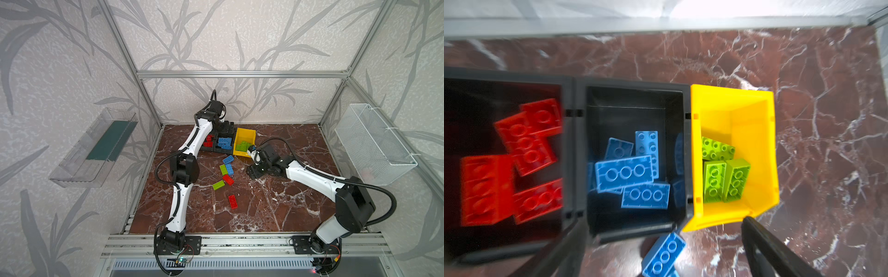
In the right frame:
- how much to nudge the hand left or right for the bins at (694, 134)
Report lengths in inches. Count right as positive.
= 1.4
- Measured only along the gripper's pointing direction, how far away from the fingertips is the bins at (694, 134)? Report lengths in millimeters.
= 98
